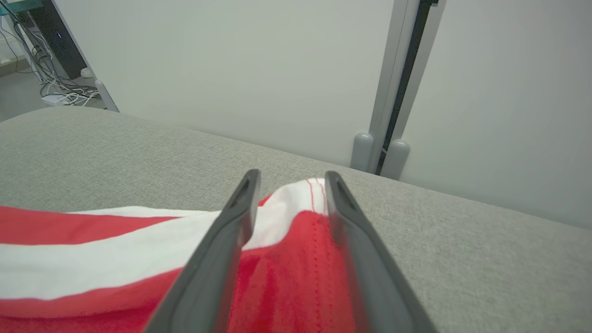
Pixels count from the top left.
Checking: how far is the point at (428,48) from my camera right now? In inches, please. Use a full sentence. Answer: The range from the camera to the point at (428,48) is 11.7 in.
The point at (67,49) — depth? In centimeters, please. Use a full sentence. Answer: From where the picture was taken, the point at (67,49) is about 144.3 cm away.
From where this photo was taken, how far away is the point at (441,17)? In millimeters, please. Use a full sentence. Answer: The distance from the camera to the point at (441,17) is 280 mm.
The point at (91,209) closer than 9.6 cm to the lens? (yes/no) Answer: No
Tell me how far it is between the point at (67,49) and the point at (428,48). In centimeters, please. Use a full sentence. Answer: As the crow flies, the point at (67,49) to the point at (428,48) is 215.6 cm.
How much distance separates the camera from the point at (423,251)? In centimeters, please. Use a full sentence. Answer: Looking through the camera, the point at (423,251) is about 16.4 cm away.
